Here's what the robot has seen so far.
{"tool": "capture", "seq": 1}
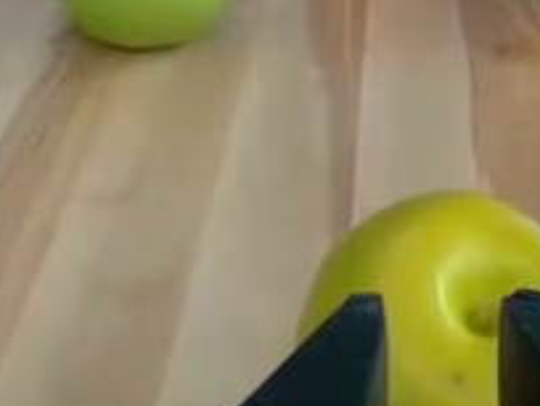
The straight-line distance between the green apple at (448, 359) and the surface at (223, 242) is 12cm.
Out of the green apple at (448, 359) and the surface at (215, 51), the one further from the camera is the surface at (215, 51).
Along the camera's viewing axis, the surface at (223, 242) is 27cm out.
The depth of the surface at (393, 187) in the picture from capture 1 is 29cm.
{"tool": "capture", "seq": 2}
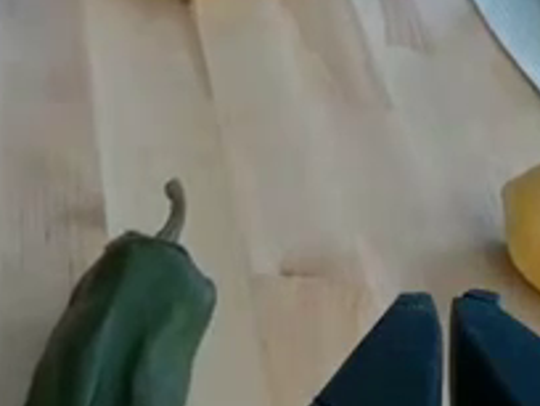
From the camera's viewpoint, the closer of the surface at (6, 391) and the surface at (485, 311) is the surface at (485, 311).
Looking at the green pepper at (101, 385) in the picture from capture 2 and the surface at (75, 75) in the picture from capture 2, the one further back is the surface at (75, 75) in the picture from capture 2.
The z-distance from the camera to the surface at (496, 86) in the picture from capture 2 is 41cm.
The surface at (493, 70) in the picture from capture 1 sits 35cm from the camera.
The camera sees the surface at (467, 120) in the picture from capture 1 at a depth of 32cm.
